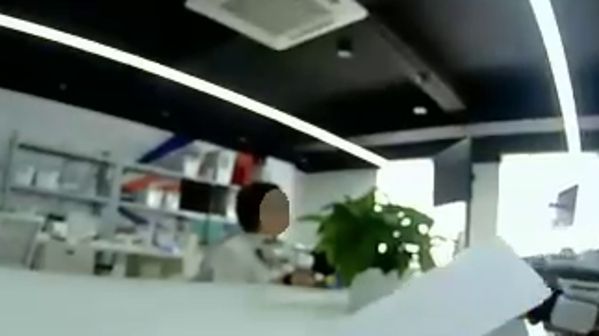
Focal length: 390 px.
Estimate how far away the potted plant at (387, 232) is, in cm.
96.4
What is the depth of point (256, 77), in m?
4.24
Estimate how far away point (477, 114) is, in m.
4.50
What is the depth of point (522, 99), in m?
3.76
